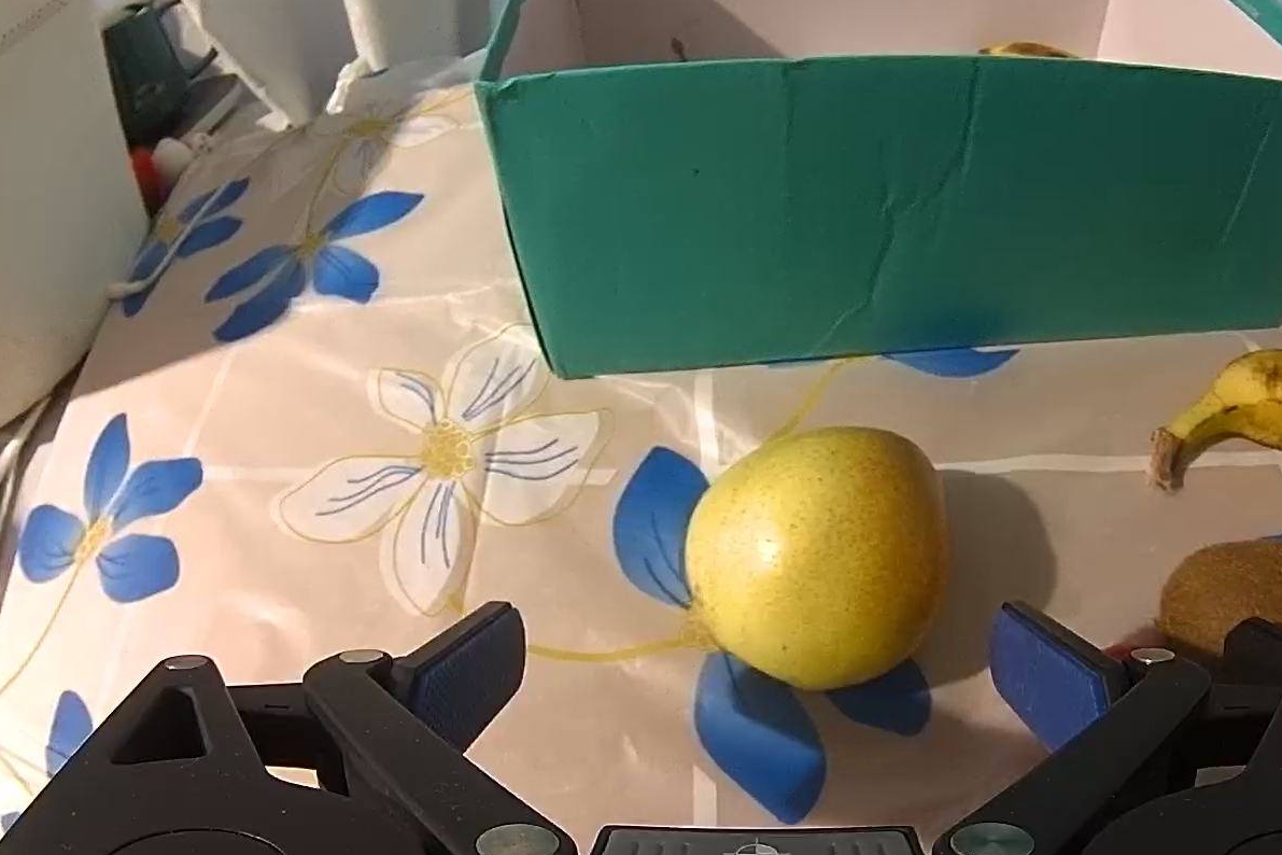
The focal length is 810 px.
**Centered and lined up on top of the yellow fruit at <819, 543>, would the box at <760, 144> extend past both ends of it?**
yes

**Which would be easier to squeeze onto a nearly full shelf, the box at <760, 144> or the yellow fruit at <819, 543>?**
the yellow fruit

